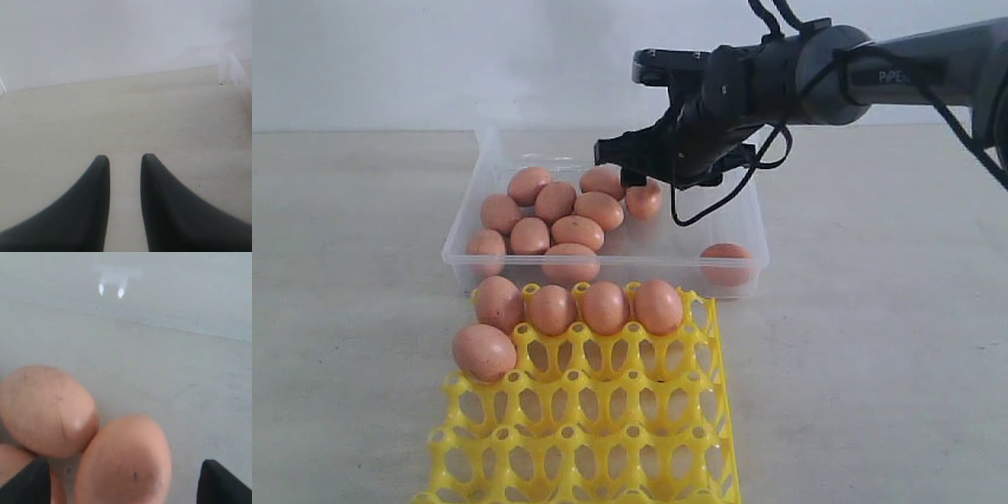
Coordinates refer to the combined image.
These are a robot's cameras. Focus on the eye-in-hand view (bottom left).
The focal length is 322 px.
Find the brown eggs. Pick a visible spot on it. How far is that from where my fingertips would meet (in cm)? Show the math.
Where the fingertips would meet: pixel (126, 481), depth ≈ 12.0 cm
Brown eggs: pixel (124, 478), depth ≈ 13.2 cm
Ahead = object depth - fingertip depth = 13.2 - 12.0 = 1.2 cm
Right of the fingertips ≈ -0.1 cm
Down from the fingertips ≈ 0.2 cm
Total distance = √(ahead² + right² + down²) = √(1.2² + (-0.1)² + 0.2²) = 1.2 cm
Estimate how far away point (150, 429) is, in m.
0.144
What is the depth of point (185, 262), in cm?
21.2
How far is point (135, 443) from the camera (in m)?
0.137
